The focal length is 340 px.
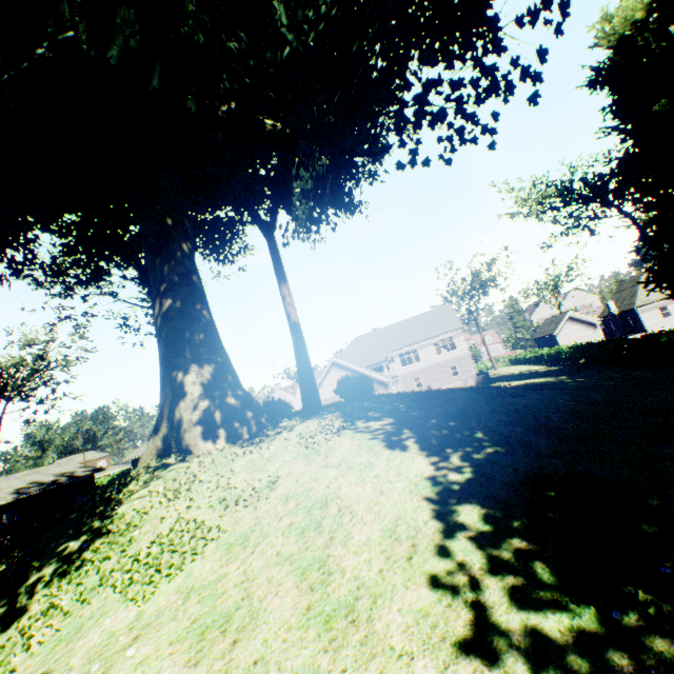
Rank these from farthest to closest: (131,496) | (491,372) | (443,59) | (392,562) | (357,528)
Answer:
(491,372) > (443,59) > (131,496) > (357,528) > (392,562)

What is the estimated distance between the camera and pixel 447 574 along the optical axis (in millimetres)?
3742

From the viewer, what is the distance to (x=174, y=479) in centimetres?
861

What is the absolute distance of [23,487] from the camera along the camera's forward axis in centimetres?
3030

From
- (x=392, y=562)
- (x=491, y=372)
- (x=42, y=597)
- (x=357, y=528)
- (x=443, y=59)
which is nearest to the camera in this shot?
(x=392, y=562)

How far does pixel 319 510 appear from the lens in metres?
5.75

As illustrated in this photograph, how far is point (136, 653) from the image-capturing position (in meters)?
3.83

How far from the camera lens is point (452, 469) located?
6.23m

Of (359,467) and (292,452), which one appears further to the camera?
(292,452)

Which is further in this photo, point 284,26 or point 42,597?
point 284,26

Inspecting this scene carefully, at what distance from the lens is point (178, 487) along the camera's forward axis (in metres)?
7.88

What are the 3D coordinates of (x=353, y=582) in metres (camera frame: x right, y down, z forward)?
(0.20, 2.95, 4.04)

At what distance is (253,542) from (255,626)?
1.69m

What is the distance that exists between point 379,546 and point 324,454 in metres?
3.20

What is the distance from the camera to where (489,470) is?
5.96 m

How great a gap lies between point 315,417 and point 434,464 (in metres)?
5.59

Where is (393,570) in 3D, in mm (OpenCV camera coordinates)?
(685, 2836, 4098)

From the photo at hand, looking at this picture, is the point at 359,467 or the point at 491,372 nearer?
the point at 359,467

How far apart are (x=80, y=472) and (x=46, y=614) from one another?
3768 centimetres

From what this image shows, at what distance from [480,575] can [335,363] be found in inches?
1409

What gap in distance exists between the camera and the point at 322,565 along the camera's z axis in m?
4.48

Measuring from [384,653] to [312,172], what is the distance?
14864 millimetres

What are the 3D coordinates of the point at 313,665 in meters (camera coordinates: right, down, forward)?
(-0.22, 2.99, 3.08)
